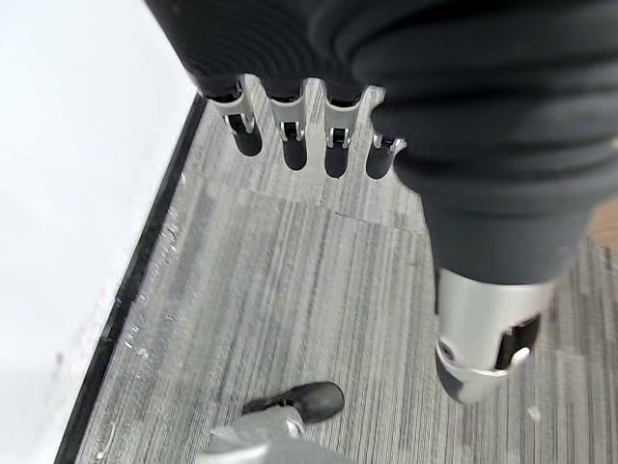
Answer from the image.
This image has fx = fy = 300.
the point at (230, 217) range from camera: 64 cm.
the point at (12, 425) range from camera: 36 cm.
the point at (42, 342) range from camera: 39 cm.
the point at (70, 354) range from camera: 45 cm.
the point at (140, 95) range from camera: 48 cm.
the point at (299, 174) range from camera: 70 cm.
